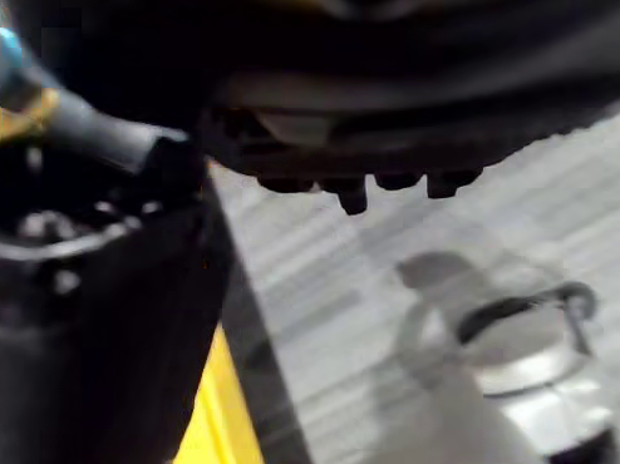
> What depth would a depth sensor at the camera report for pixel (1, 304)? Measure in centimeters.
It's 4.0 cm away.
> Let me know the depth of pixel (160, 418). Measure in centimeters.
6.3 cm from the camera.
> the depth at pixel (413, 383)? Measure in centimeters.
It's roughly 59.7 cm from the lens.
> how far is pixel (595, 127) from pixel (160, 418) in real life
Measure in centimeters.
Estimated: 65.2 cm.
